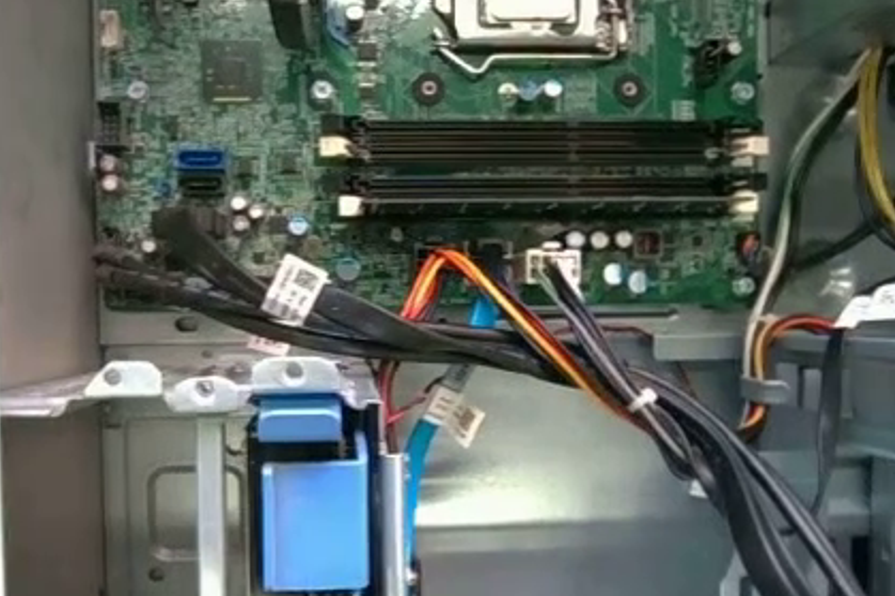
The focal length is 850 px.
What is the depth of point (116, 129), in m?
0.298
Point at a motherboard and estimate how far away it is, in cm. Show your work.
Pixel: (389, 43)
Endpoints: (97, 66), (757, 66)
Apparent span = 757 - 97 = 660 px
Real span ≈ 24.5 cm
Depth = focal length * real span / apparent span = 850 * 24.5 / 660 = 31.6 cm
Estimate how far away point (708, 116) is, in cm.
31.6
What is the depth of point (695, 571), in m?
0.340
